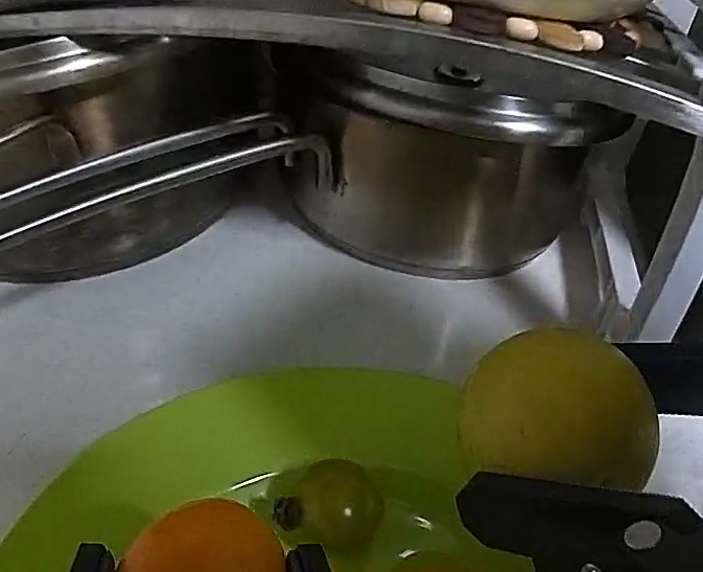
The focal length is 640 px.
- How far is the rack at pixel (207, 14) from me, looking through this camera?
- 185 millimetres.
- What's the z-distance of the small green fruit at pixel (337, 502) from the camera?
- 170 millimetres.
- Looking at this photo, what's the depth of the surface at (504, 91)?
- 235 millimetres.
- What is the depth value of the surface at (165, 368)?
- 237 millimetres.
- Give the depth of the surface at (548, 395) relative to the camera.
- 133 millimetres.
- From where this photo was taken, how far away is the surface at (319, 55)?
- 254 millimetres.
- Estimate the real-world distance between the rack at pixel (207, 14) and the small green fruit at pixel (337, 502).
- 150 millimetres.
